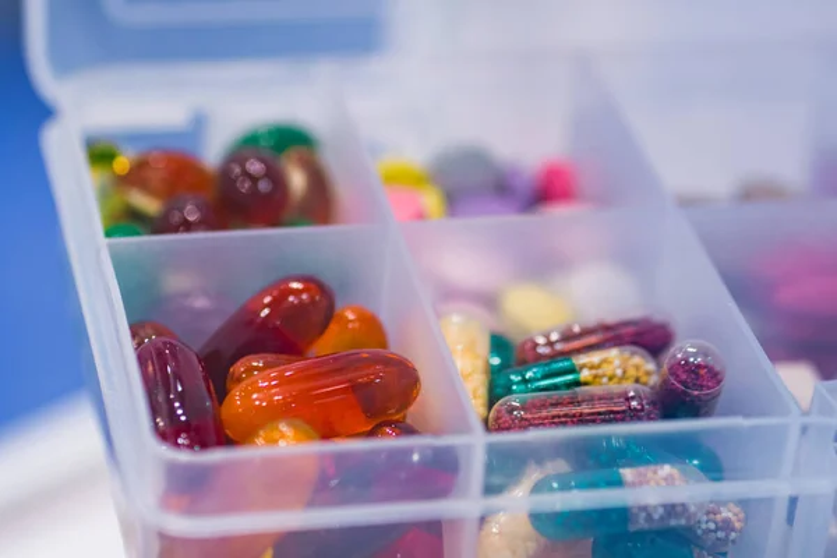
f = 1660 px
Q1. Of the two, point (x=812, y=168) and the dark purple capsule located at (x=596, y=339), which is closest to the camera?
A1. the dark purple capsule located at (x=596, y=339)

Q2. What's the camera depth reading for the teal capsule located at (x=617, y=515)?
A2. 186 mm

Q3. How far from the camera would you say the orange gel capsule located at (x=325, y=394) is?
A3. 195 mm

